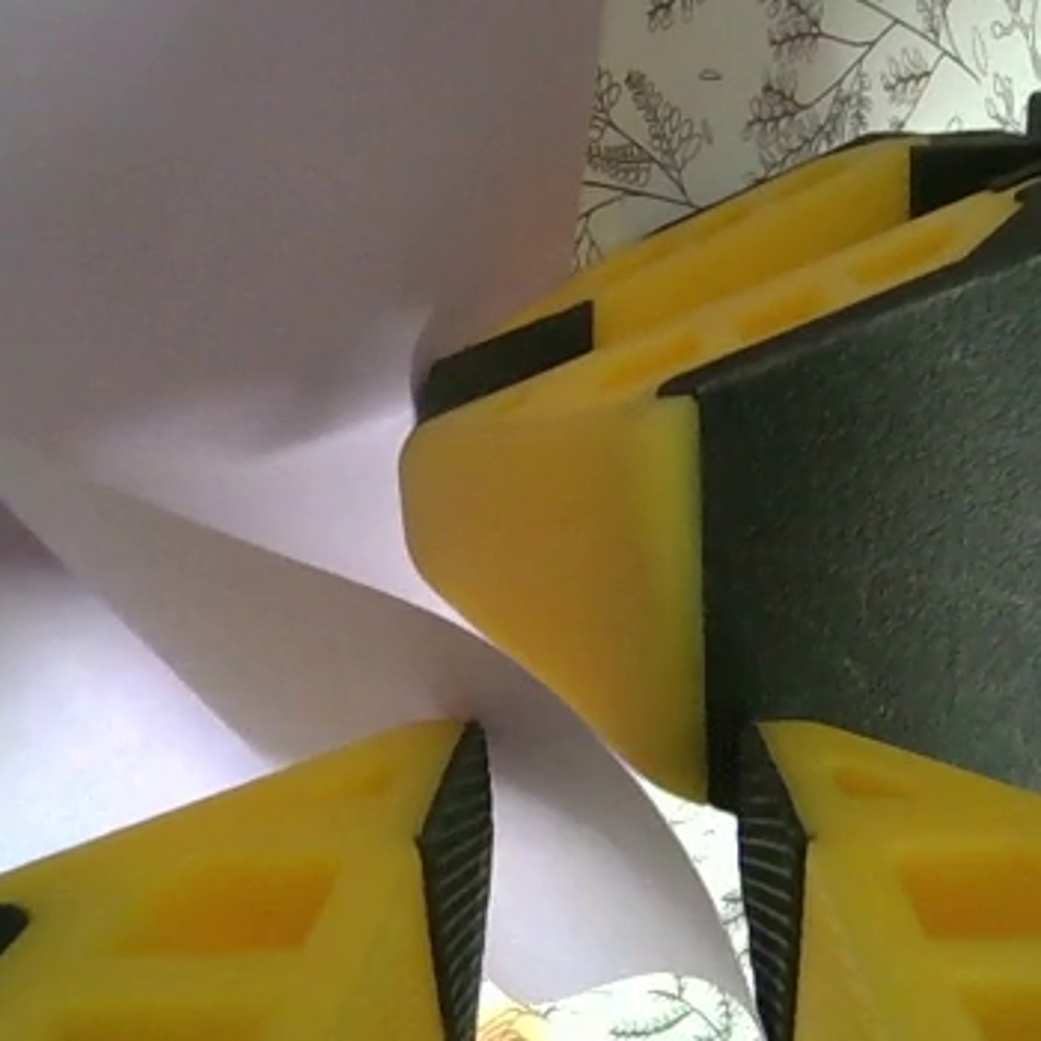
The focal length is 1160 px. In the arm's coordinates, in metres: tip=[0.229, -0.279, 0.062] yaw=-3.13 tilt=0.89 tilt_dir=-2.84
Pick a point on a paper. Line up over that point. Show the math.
Paper: pixel (117, 4)
Going straight down, the gripper lands at: (615, 773)
Error right in the picture ≈ -0.010 m
Error up in the picture ≈ 0.062 m
Picture right, in the arm's axes = (cos(yaw), sin(yaw)) = (cos(-3.13), sin(-3.13)) = (-1.000, -0.012)
Picture up, in the arm's axes = (-sin(yaw), cos(yaw)) = (0.012, -1.000)
Move = error right · picture right + error up · picture up = -0.010 · (-1.000, -0.012) + 0.062 · (0.012, -1.000) = (0.011, -0.062) m
Target = tip + move = (0.229, -0.279) + (0.011, -0.062) = (0.240, -0.341) m
Distance to move = √(0.011² + (-0.062)²) = 0.063 m
Lined up to begin with (within 0.02 m)? 0.063 ≥ 0.02, so no
